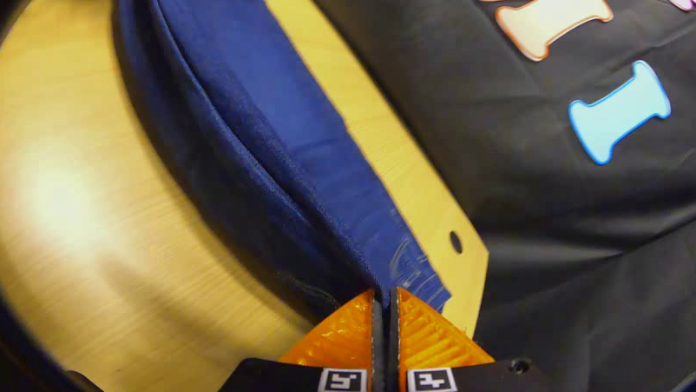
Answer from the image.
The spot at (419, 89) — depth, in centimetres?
56.5 cm
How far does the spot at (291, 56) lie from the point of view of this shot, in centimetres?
38.0 cm
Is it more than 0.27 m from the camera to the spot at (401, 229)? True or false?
true
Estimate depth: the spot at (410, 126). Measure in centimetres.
63.5 cm
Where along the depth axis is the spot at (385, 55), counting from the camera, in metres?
0.563 m
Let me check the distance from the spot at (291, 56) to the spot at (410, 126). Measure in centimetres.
35.7 cm
